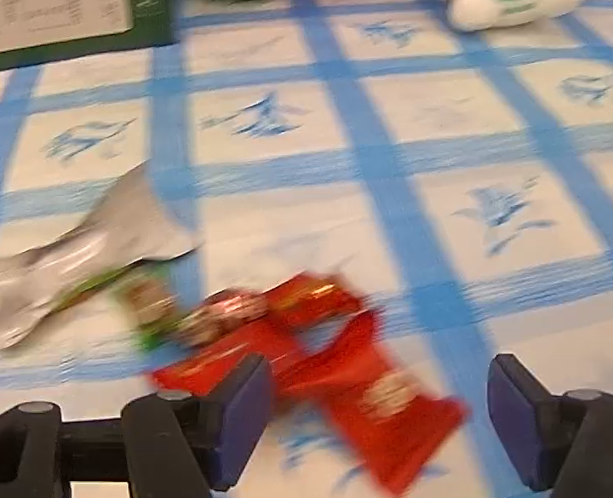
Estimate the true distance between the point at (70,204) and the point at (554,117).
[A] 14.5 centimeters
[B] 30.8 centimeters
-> B
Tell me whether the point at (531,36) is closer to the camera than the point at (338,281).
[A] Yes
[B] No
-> B
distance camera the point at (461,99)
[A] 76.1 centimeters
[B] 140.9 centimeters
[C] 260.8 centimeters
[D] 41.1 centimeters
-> D
